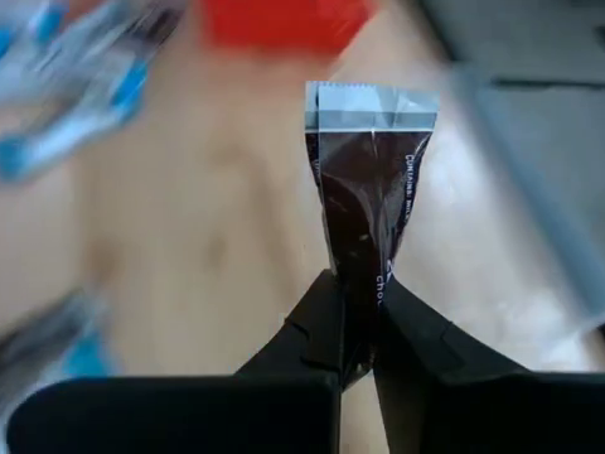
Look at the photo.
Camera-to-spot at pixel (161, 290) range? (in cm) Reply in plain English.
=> 25.0 cm, roughly.
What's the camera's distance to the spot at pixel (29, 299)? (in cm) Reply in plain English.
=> That's 23.1 cm.
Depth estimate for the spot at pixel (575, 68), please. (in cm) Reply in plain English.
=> It's 213.3 cm away.
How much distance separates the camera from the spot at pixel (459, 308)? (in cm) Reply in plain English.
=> Maybe 29.3 cm.
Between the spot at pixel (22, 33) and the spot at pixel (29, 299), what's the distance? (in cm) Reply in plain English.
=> 19.4 cm
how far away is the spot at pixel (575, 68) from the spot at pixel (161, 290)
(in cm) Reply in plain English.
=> About 261.9 cm.
